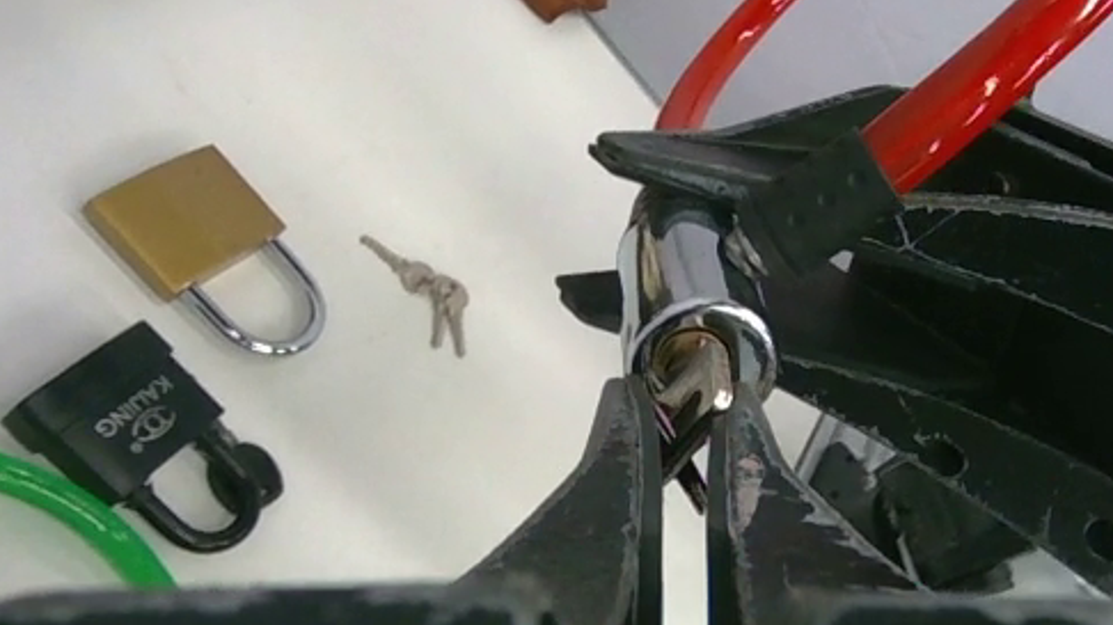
- Camera-to-lock @ x=186, y=223 range?
A) 16.6 inches
B) 11.1 inches
- A
- need width of the lock @ x=186, y=223
A) 1.3 inches
B) 2.4 inches
- B
- What's the end-to-end length of the lock @ x=186, y=223?
A) 3.8 inches
B) 2.4 inches
C) 9.9 inches
D) 6.2 inches
- A
